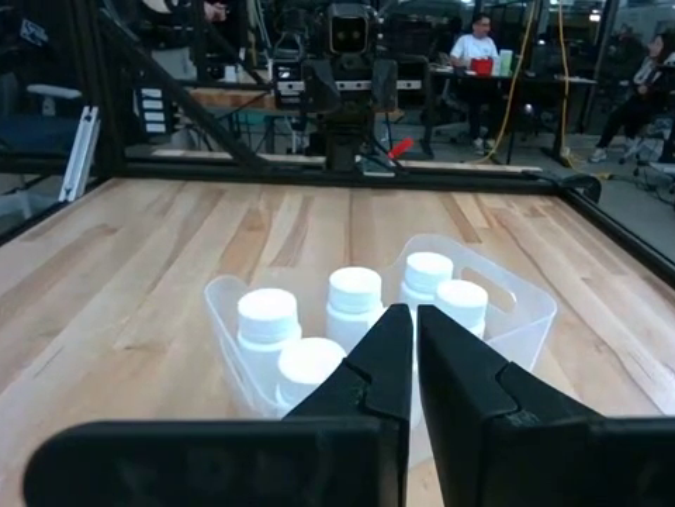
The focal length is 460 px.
Question: As a shutter curtain closes across the frame starting from the left, which is hidden last, the bottle at (461, 297) or the white cap at (356, 282)?
Answer: The bottle

Question: Suppose a toy car drives from the bottle at (461, 297) straight to the photo's left side. Does it have to cross the middle of the photo?
Answer: Yes

